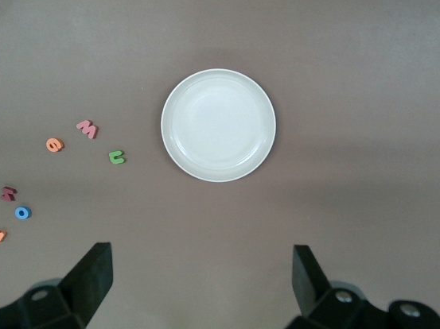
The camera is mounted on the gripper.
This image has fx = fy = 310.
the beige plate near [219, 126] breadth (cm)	20.0
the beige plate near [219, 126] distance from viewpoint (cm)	55.4
